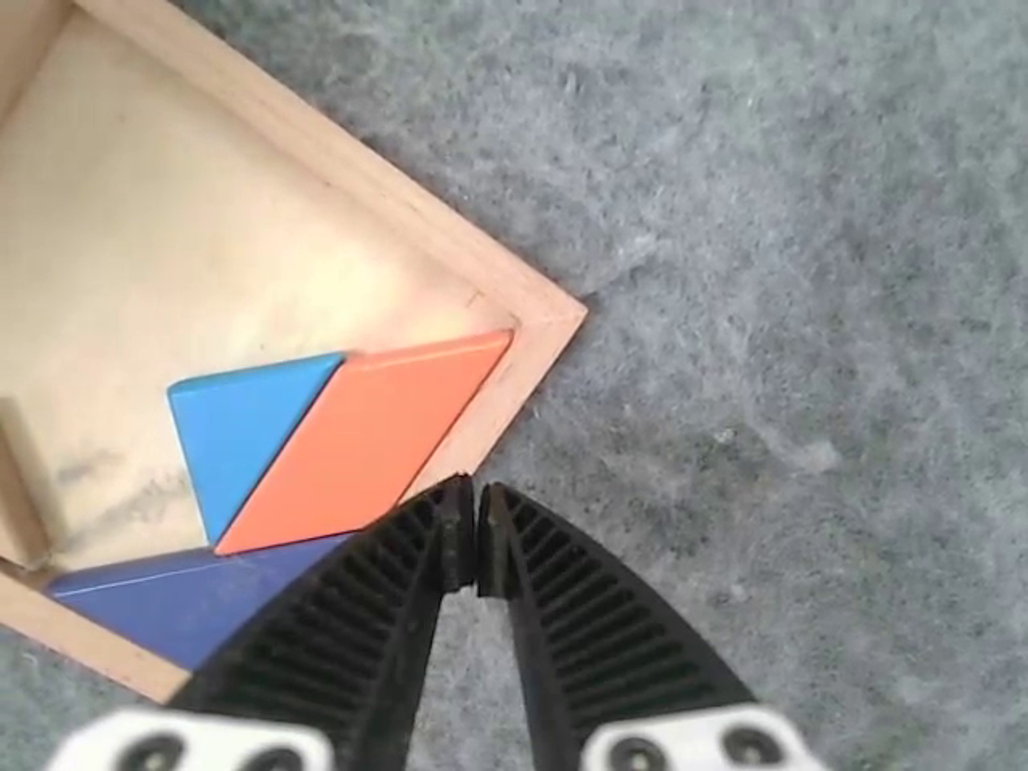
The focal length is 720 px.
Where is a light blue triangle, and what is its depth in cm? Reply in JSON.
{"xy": [236, 418], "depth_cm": 14.5}
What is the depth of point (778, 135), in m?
0.157
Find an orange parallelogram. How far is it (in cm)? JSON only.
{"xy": [387, 408], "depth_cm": 14.8}
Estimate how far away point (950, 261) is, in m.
0.167
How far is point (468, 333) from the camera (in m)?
0.154
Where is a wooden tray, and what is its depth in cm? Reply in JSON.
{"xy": [198, 225], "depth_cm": 14.5}
